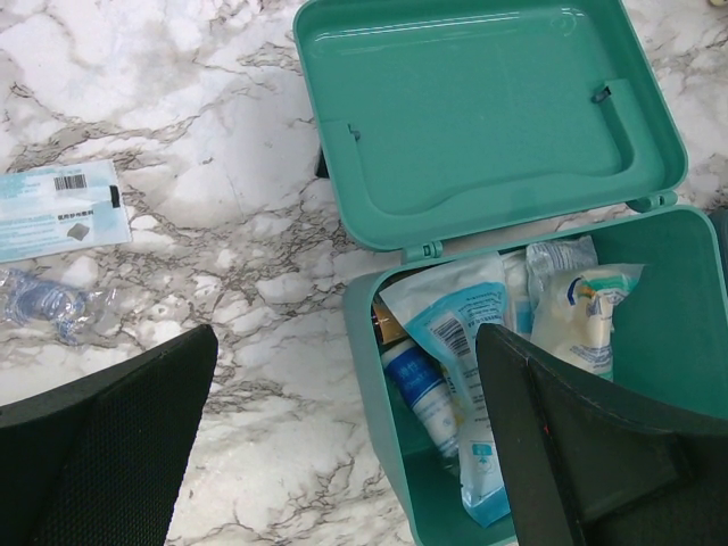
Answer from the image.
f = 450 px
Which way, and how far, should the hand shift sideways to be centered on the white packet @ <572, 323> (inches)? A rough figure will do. Right by 5 in
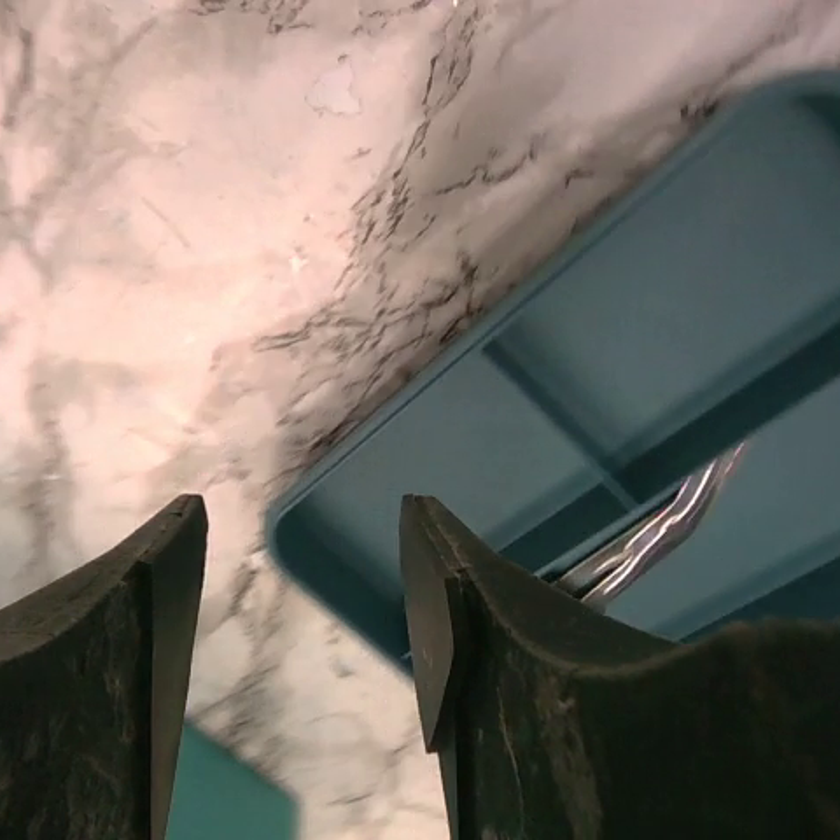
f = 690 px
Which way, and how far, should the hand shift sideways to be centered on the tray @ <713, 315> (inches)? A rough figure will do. Right by 5 in
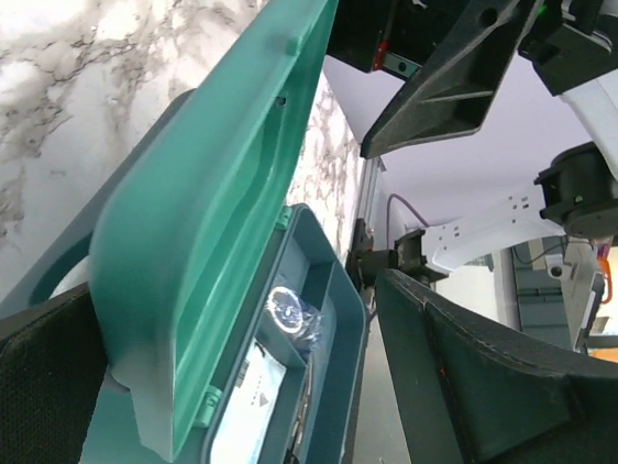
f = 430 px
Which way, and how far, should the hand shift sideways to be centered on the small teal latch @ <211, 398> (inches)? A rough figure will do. Left by 1 in
